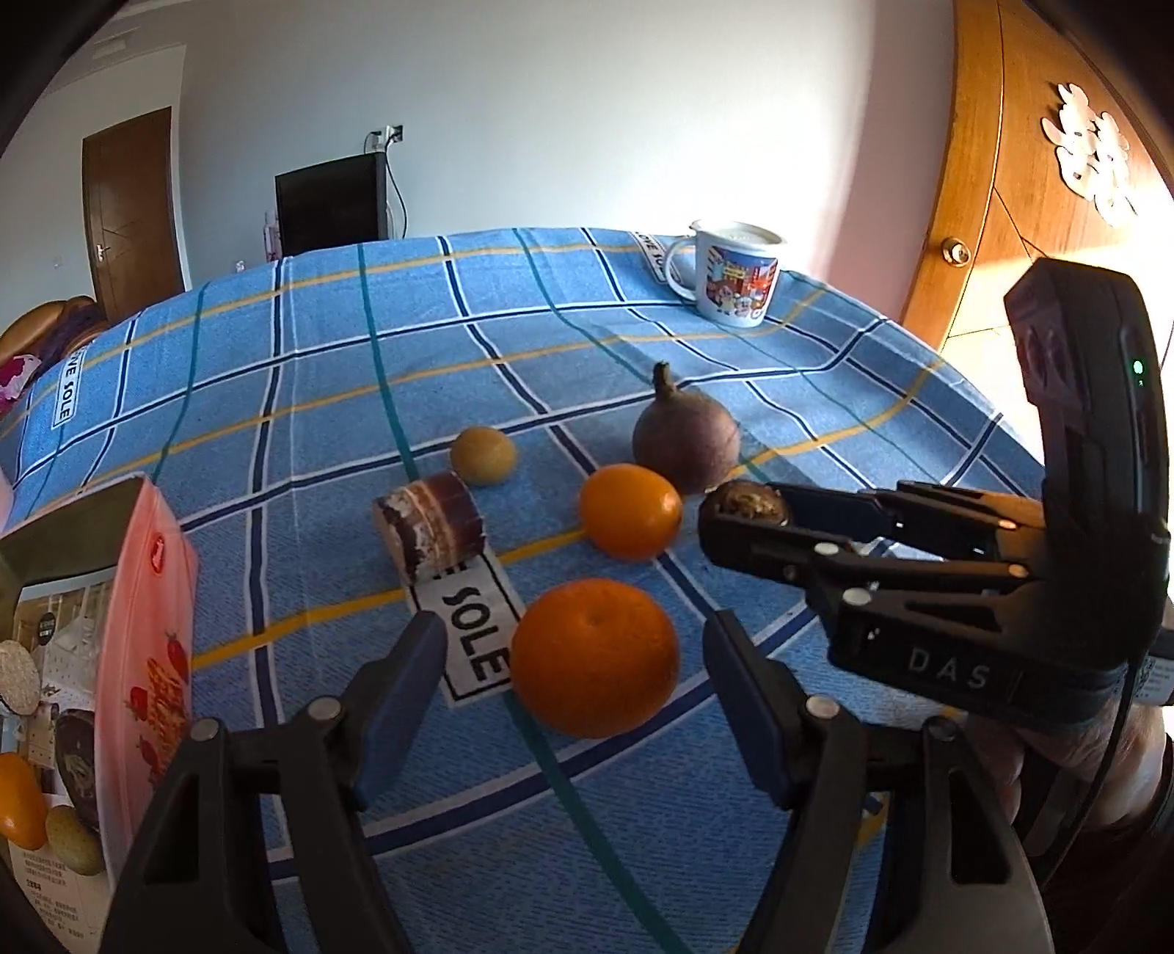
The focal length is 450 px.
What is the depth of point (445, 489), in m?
0.15
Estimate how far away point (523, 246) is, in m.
0.38
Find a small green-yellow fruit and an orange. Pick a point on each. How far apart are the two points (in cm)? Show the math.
Small green-yellow fruit: at (483, 455), depth: about 18.6 cm
Orange: at (593, 654), depth: about 10.6 cm
Offset in the image plane: about 7.2 cm
Depth offset = 18.6 - 10.6 = 8.0 cm
Distance = sqrt(offset in the image plane^2 + depth offset^2) = sqrt(7.2^2 + 8.0^2) = 10.8 cm
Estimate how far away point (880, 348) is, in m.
0.33
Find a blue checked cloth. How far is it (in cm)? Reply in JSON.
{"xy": [246, 392], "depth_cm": 24.2}
